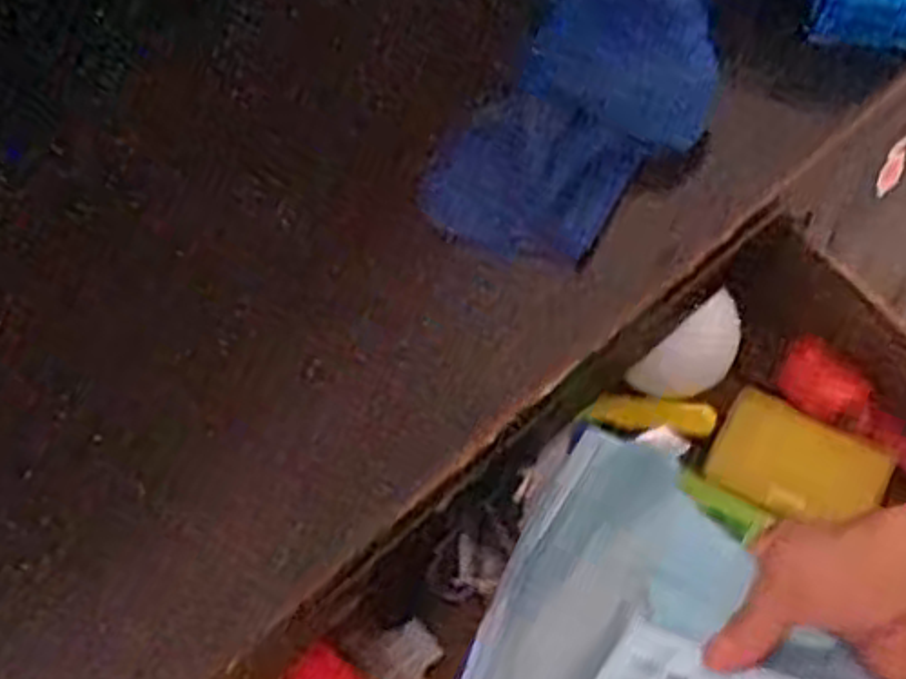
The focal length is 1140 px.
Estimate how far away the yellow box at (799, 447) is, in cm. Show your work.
Edge pixels: (718, 429), (880, 506)
Actual size ≈ 10.1 cm
Size in the image = √((880 − 718)² + (506 − 429)²) = 179 px
Depth = focal length × actual size ÷ size in the image = 1140 × 10.1 ÷ 179 = 64.3 cm
